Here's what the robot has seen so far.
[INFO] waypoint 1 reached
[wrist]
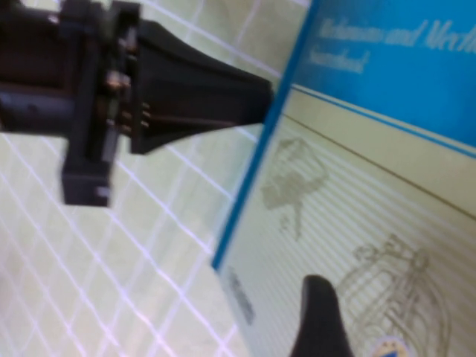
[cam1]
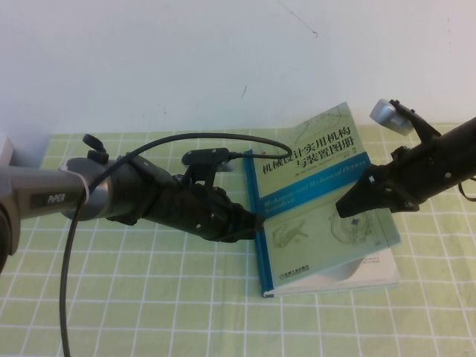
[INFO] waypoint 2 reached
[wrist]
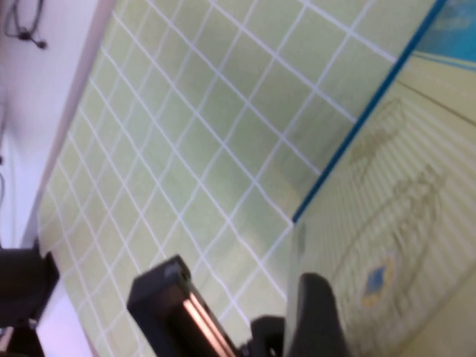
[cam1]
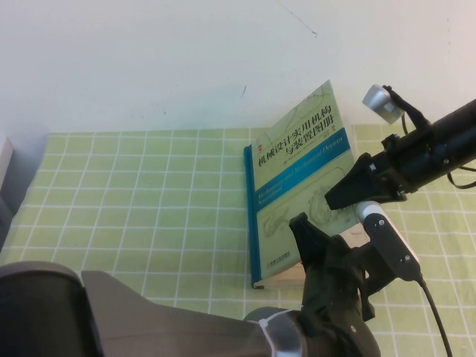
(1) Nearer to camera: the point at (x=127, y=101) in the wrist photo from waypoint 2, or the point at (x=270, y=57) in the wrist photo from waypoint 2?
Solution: The point at (x=270, y=57) in the wrist photo from waypoint 2
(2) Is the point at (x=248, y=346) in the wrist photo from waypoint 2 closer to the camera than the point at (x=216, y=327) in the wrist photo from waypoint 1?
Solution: Yes
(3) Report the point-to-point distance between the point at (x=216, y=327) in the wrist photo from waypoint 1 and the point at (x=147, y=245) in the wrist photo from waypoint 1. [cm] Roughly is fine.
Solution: ~8 cm
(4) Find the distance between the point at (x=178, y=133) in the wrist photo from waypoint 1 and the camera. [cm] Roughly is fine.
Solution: ~24 cm
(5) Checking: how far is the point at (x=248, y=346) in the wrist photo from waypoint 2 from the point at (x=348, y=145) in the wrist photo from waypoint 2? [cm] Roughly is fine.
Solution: ~14 cm
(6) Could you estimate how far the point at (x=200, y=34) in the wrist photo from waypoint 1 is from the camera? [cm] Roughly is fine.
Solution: ~29 cm
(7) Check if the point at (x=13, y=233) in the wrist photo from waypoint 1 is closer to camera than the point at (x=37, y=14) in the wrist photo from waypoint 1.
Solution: No
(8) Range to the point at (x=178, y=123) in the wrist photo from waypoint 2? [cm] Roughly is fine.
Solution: ~40 cm
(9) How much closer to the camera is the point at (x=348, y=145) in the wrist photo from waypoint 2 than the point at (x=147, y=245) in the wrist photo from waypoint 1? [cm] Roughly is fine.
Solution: 5 cm
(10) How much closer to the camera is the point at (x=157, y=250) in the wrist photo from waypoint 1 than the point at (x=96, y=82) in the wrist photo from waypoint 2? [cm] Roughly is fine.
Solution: 21 cm
